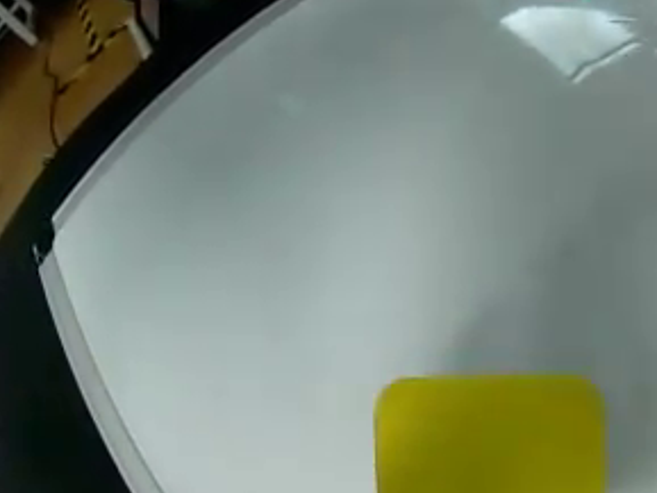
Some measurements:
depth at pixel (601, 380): 14 centimeters.
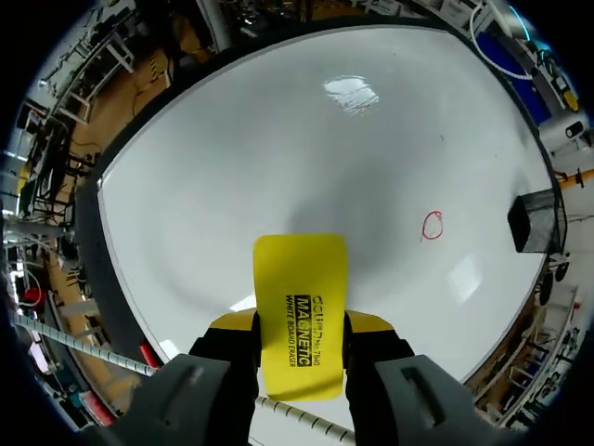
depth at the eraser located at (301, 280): 9 centimeters.
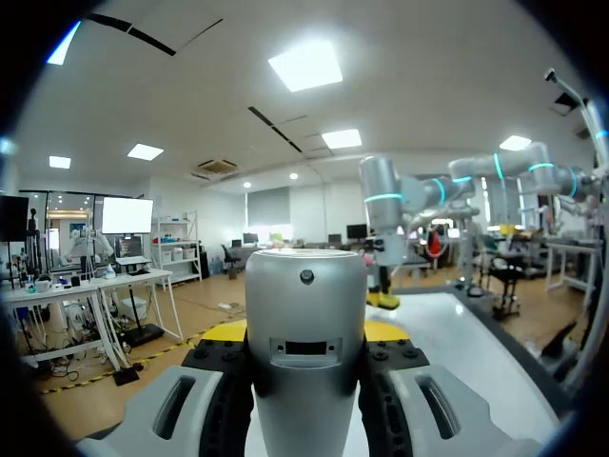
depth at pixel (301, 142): 328 centimeters.
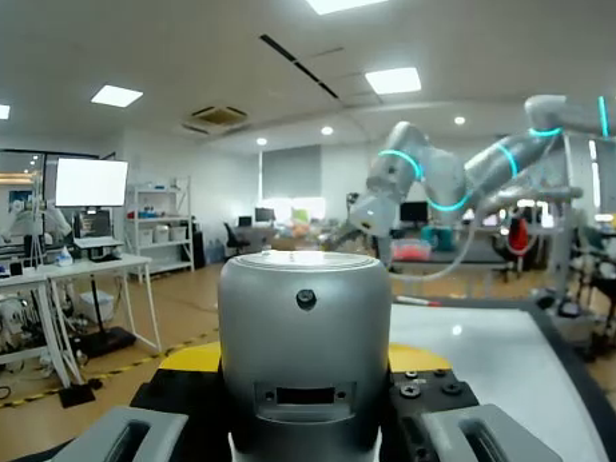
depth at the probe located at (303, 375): 7 centimeters.
